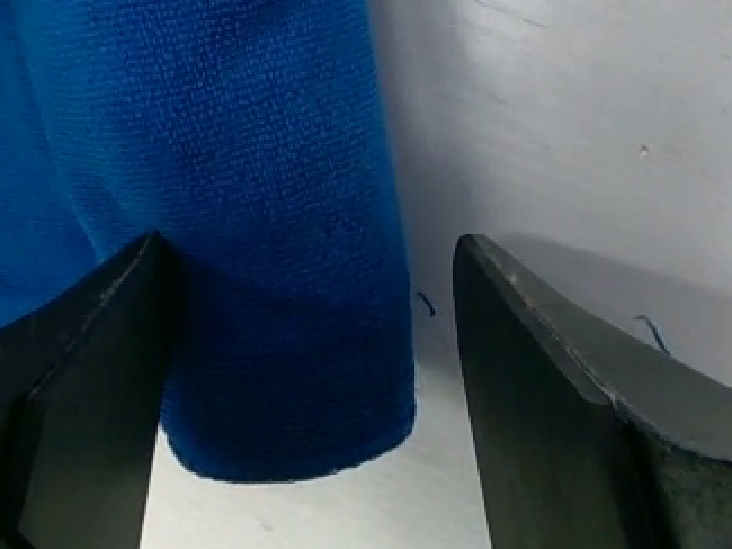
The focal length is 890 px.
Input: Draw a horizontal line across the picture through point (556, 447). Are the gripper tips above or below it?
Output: The gripper tips appear above point (556, 447) in the picture.
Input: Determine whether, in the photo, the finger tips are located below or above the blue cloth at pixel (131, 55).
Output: The finger tips appear below the blue cloth at pixel (131, 55) in the photo.
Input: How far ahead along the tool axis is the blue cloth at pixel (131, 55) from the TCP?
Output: Still 11 mm.
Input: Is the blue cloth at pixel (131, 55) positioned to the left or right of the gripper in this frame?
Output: Looks like left.
